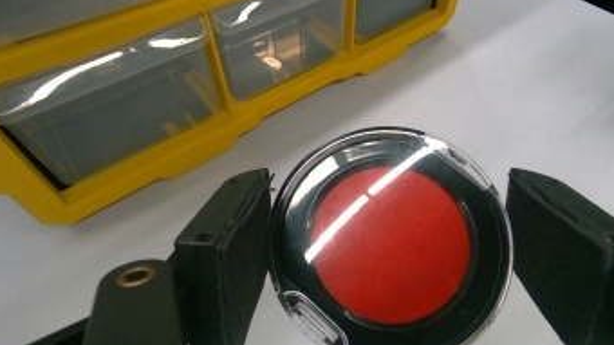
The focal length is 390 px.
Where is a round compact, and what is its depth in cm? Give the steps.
Location: (392, 246)
Endpoints: (273, 248), (510, 248)
Size in pixels = 510 - 273 = 237 px
Physical size ~ 5.0 cm
Depth = focal length * physical size / size in pixels = 390 * 5.0 / 237 = 8.2 cm
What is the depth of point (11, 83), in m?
0.184
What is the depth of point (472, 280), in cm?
8.1
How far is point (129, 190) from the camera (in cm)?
26.3
